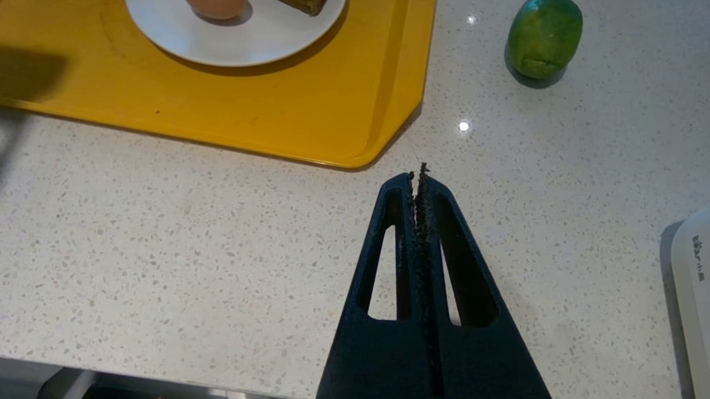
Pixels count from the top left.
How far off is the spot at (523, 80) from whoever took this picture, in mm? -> 357 mm.
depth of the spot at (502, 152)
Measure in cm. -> 33.0 cm.
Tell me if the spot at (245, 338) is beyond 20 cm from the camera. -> Yep.
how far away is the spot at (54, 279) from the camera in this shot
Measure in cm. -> 29.5 cm.
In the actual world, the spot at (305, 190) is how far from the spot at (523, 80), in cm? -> 19.7 cm.
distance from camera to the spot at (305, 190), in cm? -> 32.1 cm.
